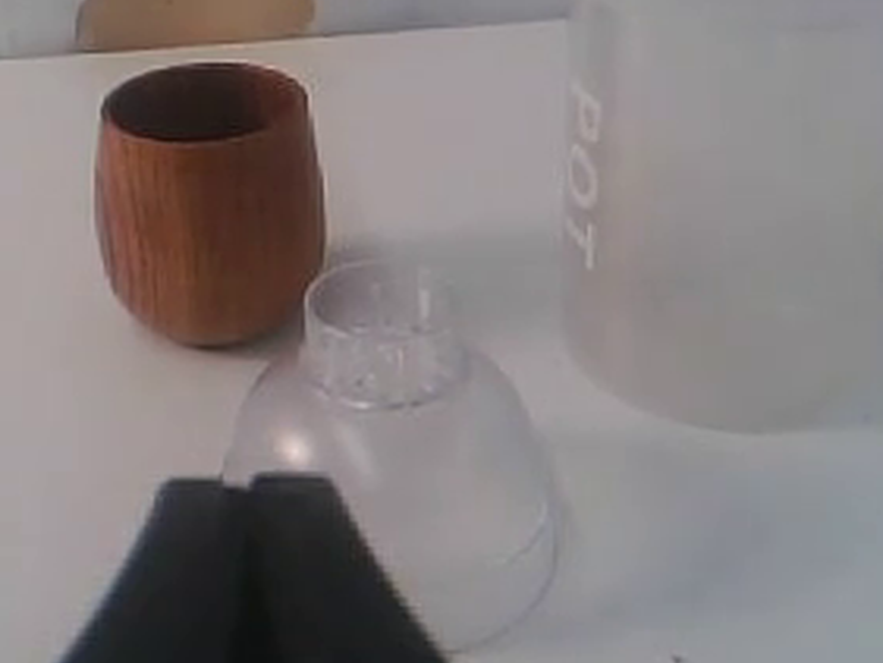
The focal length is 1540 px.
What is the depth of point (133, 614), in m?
0.092
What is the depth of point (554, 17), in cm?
77.3
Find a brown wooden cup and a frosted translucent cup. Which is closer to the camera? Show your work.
Brown wooden cup: at (212, 227), depth ≈ 47.5 cm
Frosted translucent cup: at (749, 7), depth ≈ 39.3 cm
Depths: 39.3 < 47.5
Answer: frosted translucent cup
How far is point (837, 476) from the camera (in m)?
0.432
